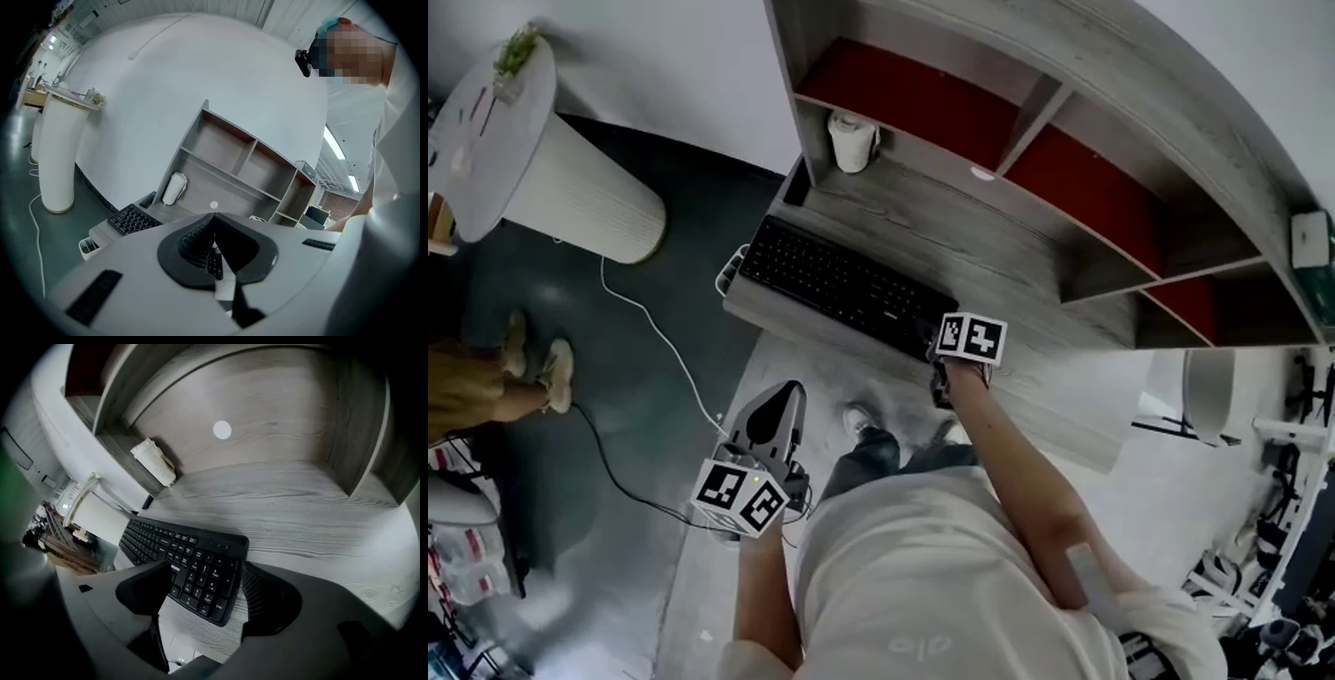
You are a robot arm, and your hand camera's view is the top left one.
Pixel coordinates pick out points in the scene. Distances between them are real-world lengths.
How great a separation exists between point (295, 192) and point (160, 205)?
0.965 m

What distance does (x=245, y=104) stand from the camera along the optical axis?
57.1cm

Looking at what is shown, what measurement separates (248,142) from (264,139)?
140 millimetres

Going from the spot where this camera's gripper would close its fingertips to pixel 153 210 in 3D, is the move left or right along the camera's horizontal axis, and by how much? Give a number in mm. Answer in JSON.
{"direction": "left", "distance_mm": 300}

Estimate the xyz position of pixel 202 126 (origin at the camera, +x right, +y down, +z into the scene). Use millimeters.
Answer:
(-49, -251, 589)

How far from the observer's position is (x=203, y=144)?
0.598m

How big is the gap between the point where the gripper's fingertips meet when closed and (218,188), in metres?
0.517

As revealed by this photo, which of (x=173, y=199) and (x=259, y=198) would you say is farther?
(x=259, y=198)

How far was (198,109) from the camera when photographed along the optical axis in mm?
572

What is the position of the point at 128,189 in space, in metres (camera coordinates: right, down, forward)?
(-0.617, 0.172, 0.612)

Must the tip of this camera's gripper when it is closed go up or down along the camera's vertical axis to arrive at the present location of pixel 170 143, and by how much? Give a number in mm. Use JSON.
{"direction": "up", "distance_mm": 204}

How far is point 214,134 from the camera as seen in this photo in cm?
59.4

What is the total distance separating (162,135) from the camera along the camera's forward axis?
0.584m

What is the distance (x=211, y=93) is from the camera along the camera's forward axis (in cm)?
56.3

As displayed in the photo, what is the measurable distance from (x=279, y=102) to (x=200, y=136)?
0.635 metres

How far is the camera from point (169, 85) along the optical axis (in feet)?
1.806

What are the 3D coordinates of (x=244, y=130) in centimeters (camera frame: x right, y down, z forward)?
(17.1, -18.3, 46.7)

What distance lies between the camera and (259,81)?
55.4cm

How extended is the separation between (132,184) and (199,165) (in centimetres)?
52.2

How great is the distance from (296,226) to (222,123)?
860mm

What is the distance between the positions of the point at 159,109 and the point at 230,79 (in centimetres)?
53.7

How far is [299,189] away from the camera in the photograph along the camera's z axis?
0.626 meters

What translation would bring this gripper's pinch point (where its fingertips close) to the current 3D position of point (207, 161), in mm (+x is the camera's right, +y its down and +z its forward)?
(-27, -80, 366)
